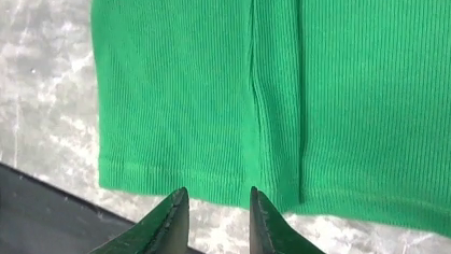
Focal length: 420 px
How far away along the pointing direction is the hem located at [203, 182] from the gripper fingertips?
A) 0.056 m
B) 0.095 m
A)
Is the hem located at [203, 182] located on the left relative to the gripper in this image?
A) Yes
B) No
A)
